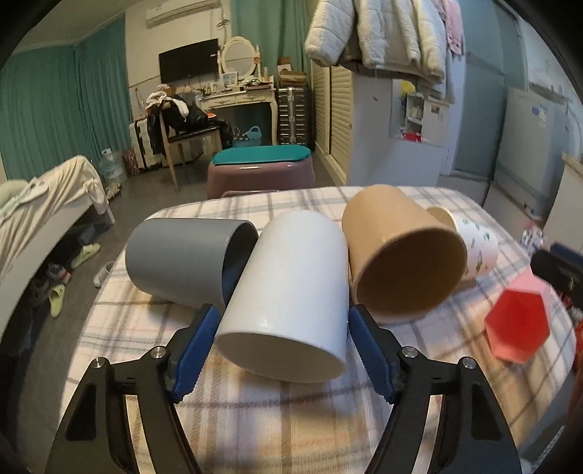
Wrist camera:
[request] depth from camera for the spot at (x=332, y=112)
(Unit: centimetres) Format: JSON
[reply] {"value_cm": 153.7}
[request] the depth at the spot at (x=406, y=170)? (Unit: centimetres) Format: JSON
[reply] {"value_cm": 109.3}
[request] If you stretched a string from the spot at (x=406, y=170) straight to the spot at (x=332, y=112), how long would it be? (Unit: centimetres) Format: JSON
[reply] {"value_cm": 85.0}
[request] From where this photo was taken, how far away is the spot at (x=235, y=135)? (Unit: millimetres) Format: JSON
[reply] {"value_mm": 1701}
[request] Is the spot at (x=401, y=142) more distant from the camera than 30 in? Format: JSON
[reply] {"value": true}
